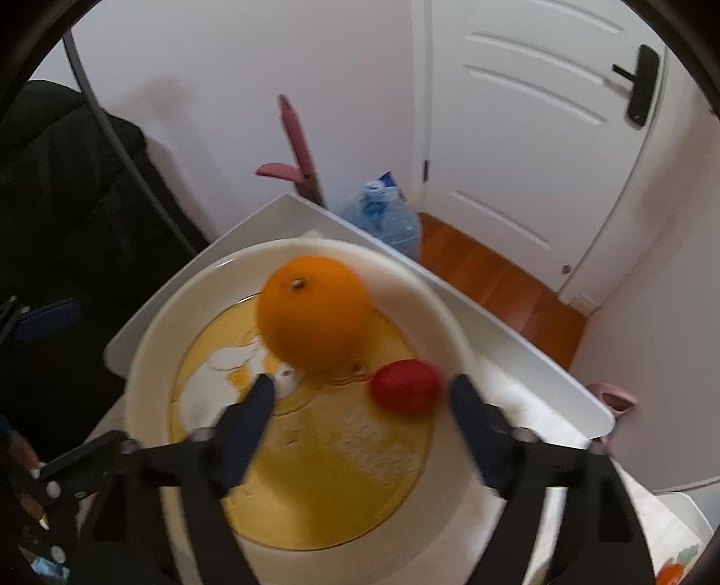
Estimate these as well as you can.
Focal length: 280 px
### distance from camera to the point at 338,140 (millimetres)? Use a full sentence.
The point at 338,140 is at a depth of 730 millimetres.

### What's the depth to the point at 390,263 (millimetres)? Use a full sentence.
The camera is separated from the point at 390,263 by 149 millimetres.

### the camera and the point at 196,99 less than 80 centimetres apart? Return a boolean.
True

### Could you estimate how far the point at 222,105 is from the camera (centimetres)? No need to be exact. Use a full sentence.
The point at 222,105 appears at a camera distance of 42 centimetres.

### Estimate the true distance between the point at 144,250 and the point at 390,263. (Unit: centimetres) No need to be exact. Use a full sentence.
The point at 144,250 and the point at 390,263 sit about 41 centimetres from each other.

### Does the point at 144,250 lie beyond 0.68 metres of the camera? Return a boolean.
False

